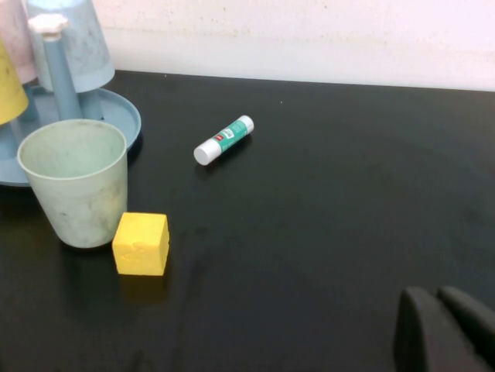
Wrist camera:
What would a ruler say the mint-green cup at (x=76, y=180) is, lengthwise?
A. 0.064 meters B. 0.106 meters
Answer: B.
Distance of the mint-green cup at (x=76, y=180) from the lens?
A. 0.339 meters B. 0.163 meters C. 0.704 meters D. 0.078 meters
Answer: A.
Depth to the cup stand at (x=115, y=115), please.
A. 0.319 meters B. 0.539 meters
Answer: B.
